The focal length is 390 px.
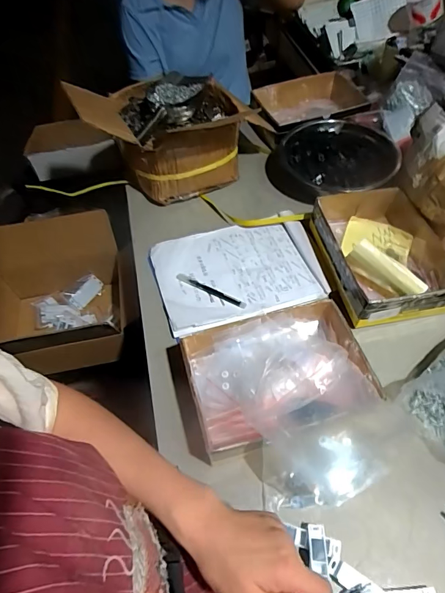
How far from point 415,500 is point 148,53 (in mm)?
1171

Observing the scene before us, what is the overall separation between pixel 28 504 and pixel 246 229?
61.5 centimetres

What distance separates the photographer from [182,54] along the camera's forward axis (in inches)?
44.66

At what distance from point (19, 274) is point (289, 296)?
0.678m

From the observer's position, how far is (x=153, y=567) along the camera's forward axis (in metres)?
0.308

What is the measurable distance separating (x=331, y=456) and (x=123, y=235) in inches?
26.68

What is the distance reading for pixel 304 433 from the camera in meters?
0.507

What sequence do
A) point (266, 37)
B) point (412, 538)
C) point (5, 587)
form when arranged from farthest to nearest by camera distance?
point (266, 37) → point (412, 538) → point (5, 587)

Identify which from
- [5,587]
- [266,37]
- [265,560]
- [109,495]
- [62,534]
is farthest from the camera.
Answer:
[266,37]

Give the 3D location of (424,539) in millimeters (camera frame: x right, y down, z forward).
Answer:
(254, 305, 486)

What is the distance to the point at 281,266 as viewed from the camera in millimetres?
722

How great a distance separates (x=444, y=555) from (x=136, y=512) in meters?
0.398

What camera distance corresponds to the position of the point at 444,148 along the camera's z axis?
2.128 feet

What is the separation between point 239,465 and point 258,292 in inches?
11.35

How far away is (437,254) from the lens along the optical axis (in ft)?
2.262

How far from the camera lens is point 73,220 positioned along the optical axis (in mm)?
890

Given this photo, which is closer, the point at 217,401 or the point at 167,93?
the point at 217,401

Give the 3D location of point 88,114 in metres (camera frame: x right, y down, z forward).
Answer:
(-0.227, -0.310, 0.658)

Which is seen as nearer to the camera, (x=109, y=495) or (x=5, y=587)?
(x=5, y=587)

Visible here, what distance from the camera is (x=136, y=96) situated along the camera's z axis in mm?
836

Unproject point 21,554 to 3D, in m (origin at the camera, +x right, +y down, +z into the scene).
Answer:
(-0.110, 0.141, 0.211)

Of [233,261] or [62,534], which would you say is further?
[233,261]

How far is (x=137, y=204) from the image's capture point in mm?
869
